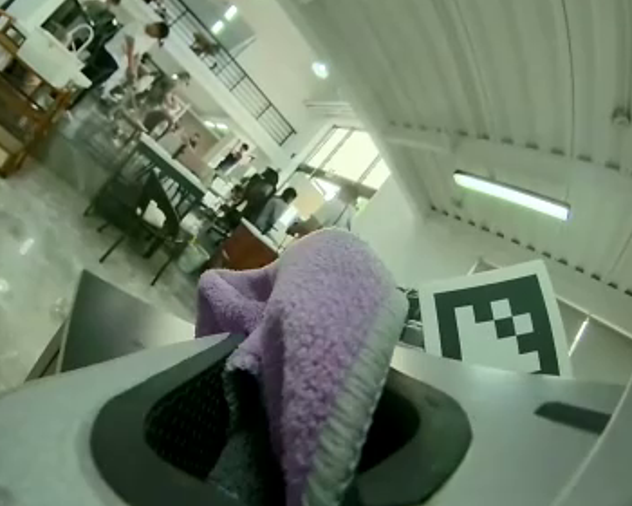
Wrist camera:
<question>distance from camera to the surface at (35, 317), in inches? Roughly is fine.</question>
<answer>Around 31 inches.</answer>
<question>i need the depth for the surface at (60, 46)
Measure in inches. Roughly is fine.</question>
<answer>Around 33 inches.</answer>
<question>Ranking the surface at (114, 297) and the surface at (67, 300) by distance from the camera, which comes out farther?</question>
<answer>The surface at (67, 300).</answer>
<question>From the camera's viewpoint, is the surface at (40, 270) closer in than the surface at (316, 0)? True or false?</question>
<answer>True.</answer>
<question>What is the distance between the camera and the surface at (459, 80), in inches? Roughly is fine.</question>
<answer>Around 78 inches.</answer>
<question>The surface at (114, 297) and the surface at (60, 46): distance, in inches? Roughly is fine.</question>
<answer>Around 69 inches.</answer>
